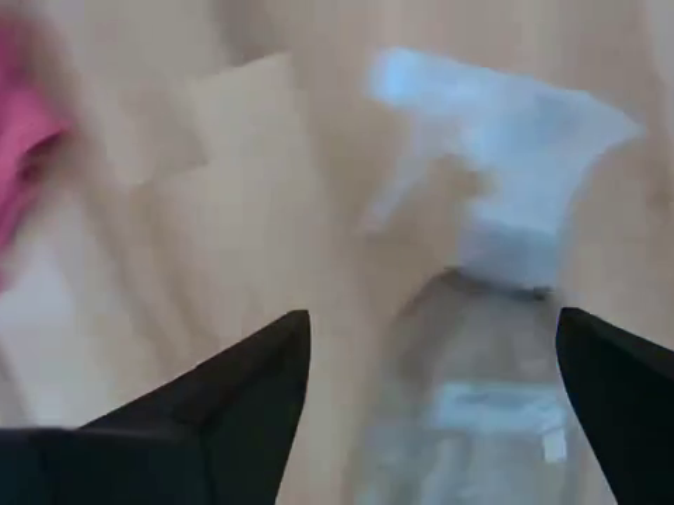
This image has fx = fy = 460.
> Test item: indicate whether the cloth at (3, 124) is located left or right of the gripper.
Left.
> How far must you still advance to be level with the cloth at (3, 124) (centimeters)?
8.7 cm.
